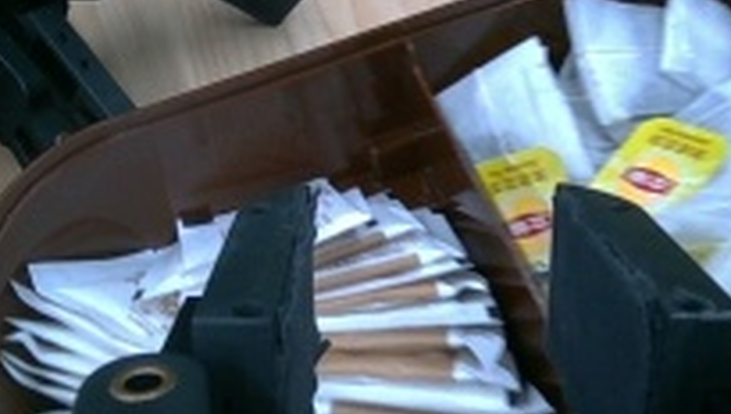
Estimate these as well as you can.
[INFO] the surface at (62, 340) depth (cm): 19.3
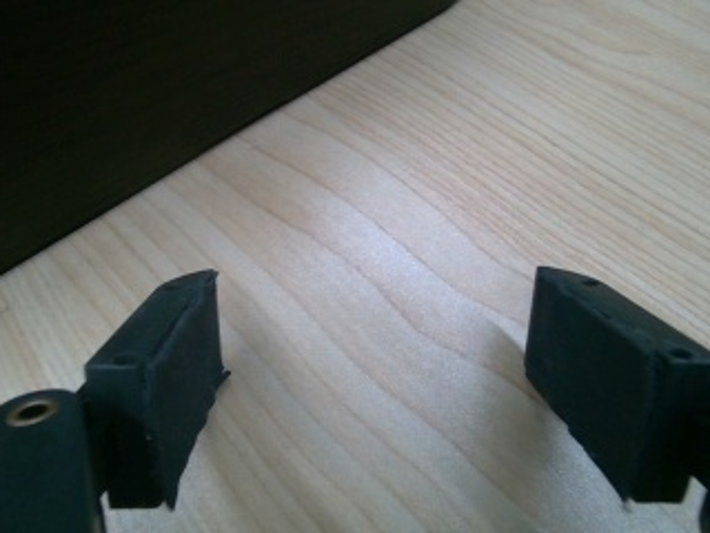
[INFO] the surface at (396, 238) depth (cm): 12.2
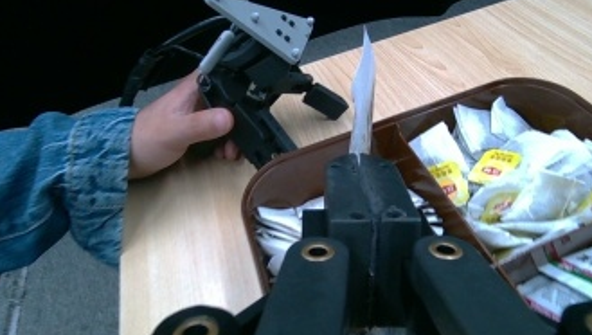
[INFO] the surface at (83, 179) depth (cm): 29.8
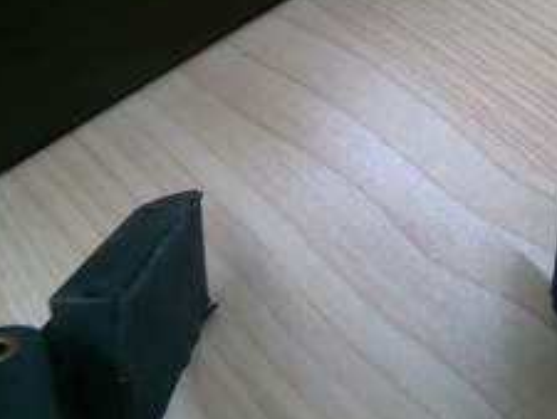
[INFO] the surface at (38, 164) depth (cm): 12.6
